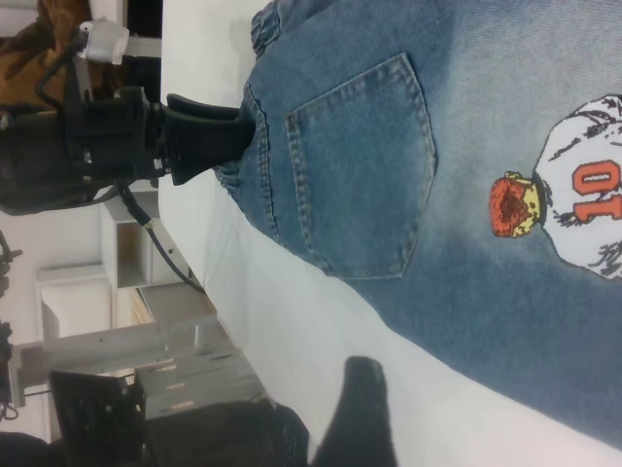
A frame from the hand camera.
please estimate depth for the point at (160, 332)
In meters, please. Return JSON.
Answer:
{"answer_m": 1.78}
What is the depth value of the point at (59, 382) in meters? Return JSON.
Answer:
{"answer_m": 1.27}
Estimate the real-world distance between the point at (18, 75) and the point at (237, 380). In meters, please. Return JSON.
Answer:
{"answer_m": 1.10}
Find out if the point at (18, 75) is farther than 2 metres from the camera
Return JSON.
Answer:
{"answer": false}
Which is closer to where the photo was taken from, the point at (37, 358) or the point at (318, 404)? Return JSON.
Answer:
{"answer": "point at (318, 404)"}
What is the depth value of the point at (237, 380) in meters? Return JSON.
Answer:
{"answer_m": 1.42}
